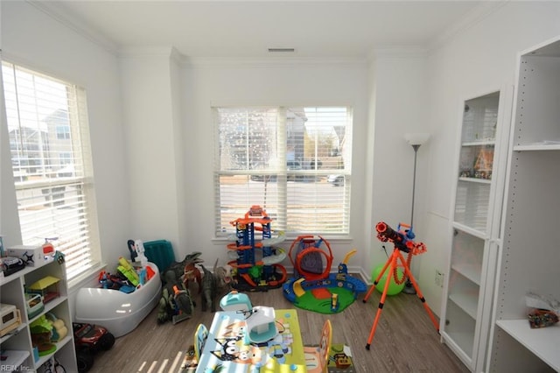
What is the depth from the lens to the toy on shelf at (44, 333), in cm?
163.9
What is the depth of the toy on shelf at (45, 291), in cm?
169.2
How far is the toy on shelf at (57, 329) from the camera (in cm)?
171.3
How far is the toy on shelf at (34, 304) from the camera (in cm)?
154.6
